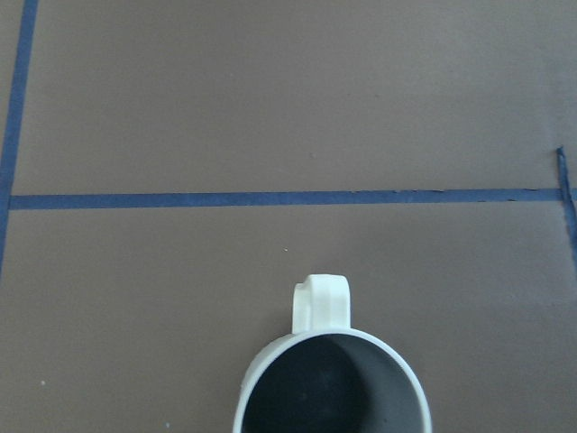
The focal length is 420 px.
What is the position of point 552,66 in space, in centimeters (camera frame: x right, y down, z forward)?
(21.7, -12.6, 34.4)

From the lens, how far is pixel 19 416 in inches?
9.49

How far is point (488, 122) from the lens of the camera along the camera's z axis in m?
0.32

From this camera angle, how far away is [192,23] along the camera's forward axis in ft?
1.04

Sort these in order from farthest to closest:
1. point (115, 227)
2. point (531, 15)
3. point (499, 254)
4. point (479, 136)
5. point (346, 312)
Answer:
point (531, 15)
point (479, 136)
point (499, 254)
point (115, 227)
point (346, 312)

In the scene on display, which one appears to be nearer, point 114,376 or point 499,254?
point 114,376

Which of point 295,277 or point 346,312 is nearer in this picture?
point 346,312

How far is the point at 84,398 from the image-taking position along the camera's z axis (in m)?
0.25

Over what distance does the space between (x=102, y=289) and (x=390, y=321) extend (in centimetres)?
18.7

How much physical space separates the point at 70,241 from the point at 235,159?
0.12m

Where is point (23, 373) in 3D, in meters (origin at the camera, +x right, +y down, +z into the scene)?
(-0.157, 0.092, 0.247)

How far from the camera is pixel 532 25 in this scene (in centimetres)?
35.2

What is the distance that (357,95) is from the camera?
31.7 centimetres

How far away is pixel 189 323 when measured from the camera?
0.866ft

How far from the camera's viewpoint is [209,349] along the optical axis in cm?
26.1

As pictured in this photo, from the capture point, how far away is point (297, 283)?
27.7 cm

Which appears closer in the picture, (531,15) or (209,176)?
(209,176)

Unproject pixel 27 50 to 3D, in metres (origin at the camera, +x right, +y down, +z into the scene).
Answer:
(-0.187, -0.120, 0.298)

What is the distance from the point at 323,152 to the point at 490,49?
171mm

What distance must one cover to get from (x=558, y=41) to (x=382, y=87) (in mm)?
165

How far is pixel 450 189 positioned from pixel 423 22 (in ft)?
0.47

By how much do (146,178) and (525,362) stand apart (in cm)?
28.3

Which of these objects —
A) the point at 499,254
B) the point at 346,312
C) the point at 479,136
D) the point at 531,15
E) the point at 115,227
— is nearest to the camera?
the point at 346,312
